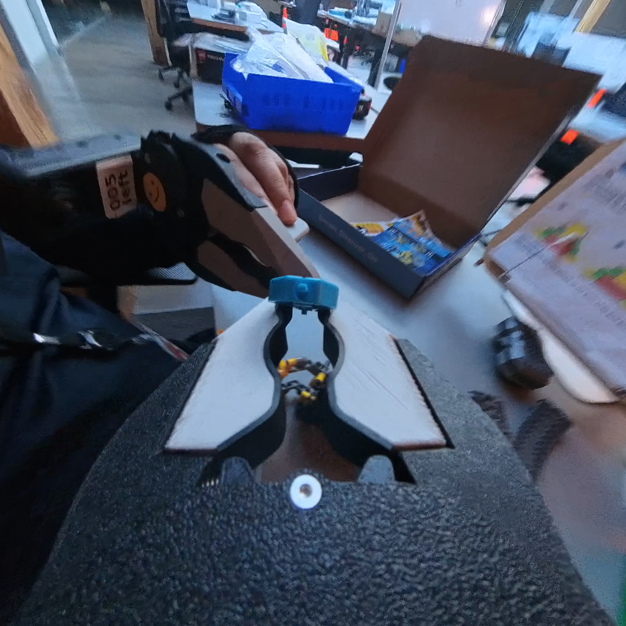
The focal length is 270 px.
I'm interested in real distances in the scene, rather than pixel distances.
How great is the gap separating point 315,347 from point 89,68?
5.04 m

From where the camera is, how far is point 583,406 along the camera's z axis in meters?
0.39

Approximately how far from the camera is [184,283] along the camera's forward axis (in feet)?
1.49

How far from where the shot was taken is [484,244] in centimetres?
63.7

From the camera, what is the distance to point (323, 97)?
2.106ft

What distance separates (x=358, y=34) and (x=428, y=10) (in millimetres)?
1345

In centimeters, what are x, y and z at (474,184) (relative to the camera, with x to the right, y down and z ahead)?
(31.8, -25.1, 55.0)

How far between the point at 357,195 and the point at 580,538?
2.206 feet

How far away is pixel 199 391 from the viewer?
76mm

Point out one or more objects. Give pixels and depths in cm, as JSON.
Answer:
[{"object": "tan label", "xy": [117, 192], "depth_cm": 18.6}, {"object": "open cardboard box", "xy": [476, 130], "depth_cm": 54.4}, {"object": "printed sheet", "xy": [582, 236], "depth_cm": 38.2}]

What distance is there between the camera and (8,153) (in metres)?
0.14

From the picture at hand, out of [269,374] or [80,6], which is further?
[80,6]

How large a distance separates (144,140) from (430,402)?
0.743ft

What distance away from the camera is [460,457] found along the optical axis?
62 millimetres

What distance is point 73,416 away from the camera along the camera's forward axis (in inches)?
8.34

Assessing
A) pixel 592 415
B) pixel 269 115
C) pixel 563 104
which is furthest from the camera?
pixel 269 115

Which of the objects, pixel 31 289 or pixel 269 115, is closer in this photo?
pixel 31 289

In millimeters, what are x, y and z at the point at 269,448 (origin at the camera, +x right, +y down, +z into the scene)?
(-12, 36, 72)
